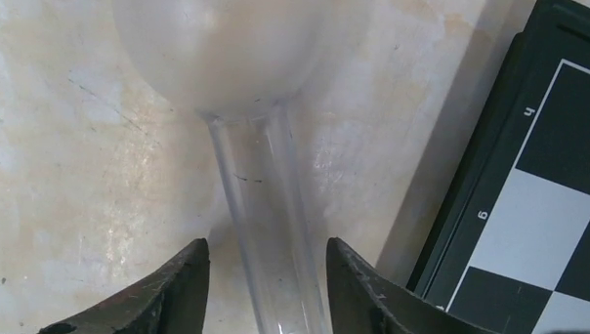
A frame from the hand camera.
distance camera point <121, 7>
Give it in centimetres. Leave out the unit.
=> 13.3
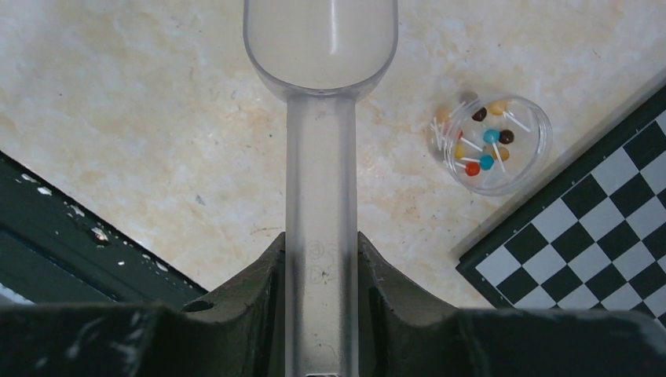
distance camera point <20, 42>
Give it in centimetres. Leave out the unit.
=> 27.6
